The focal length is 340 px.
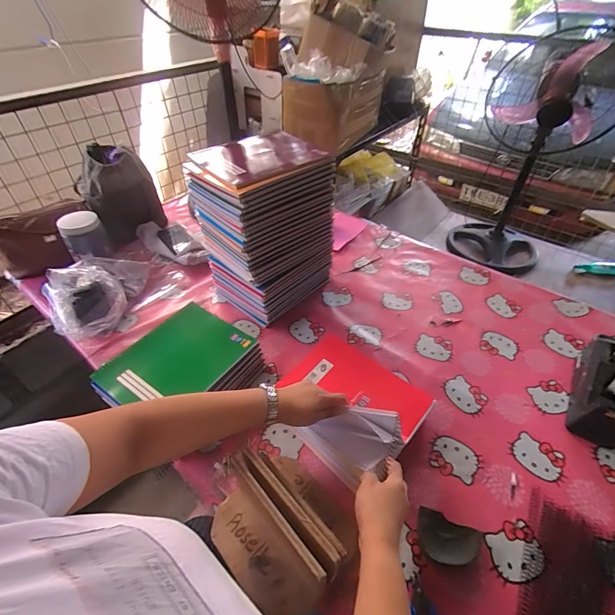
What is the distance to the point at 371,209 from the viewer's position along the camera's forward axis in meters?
1.55

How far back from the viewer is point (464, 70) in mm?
1643

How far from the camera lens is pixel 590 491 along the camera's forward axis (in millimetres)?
564

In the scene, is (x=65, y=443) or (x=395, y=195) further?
(x=395, y=195)

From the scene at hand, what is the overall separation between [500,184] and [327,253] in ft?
4.23

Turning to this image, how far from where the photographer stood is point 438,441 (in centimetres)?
62.7

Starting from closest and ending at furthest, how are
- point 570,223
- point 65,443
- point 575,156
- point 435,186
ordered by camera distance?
1. point 65,443
2. point 575,156
3. point 570,223
4. point 435,186

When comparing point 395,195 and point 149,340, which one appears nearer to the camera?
point 149,340

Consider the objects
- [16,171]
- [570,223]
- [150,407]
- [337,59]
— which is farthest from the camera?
[570,223]

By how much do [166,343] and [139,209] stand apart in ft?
1.73

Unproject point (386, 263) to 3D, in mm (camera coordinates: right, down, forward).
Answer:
(235, -131, 1010)

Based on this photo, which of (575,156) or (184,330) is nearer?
(184,330)

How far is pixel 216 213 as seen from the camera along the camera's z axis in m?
0.71

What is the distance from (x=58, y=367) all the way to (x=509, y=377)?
54.51 inches

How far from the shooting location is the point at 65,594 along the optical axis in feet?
0.67

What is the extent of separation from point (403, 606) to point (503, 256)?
59.18 inches

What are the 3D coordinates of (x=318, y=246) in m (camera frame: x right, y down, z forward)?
(0.026, -0.148, 0.829)

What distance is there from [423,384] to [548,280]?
1092mm

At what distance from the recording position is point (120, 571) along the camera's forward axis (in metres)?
0.24

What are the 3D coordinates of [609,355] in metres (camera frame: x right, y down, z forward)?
(0.579, 0.093, 0.654)

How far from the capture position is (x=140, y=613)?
22.3 centimetres

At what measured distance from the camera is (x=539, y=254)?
154.5 centimetres

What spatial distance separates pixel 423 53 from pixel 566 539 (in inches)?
71.83
